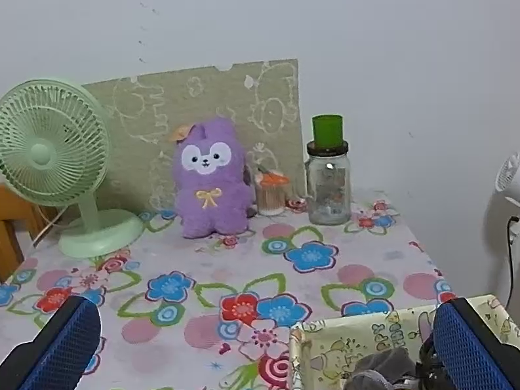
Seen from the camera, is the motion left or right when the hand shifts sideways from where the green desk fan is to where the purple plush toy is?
Right
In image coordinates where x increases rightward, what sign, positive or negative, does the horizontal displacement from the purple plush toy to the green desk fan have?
Negative
